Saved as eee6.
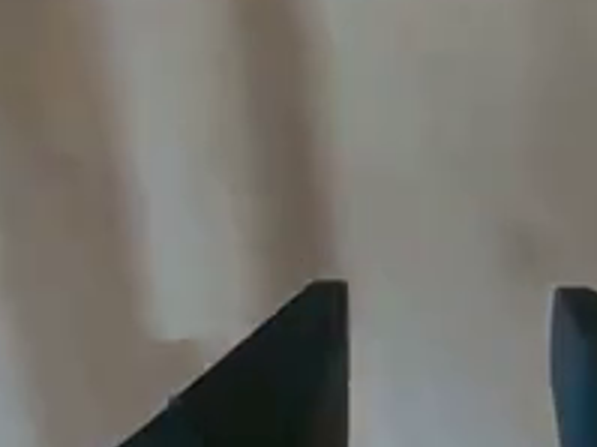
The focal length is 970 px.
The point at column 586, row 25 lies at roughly 19.0 cm from the camera.
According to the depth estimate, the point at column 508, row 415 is 19.9 cm from the camera.
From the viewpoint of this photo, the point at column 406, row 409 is 20.4 cm away.
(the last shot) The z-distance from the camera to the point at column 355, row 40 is 20.1 cm.
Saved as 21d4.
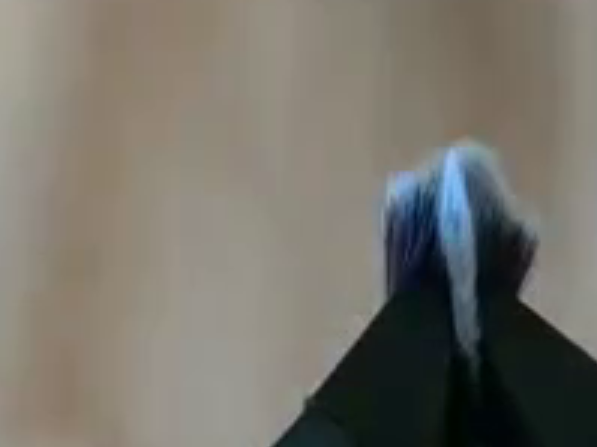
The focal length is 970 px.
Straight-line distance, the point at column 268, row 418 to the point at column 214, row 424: 1.4 cm.
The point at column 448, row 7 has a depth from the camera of 28.4 cm.
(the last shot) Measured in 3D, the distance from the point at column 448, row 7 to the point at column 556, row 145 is 5.4 cm.
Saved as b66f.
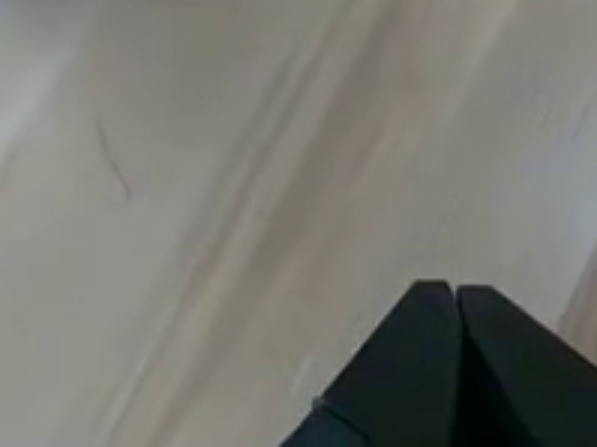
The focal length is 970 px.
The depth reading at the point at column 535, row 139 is 23.1 cm.
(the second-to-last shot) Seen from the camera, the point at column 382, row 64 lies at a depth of 28.1 cm.
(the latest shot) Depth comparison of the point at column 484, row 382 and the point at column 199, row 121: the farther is the point at column 199, row 121.
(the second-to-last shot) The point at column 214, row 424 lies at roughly 25.6 cm from the camera.
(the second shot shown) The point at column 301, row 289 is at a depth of 26.3 cm.
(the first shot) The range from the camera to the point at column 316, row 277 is 20.6 cm.
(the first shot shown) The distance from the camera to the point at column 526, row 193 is 19.5 cm.
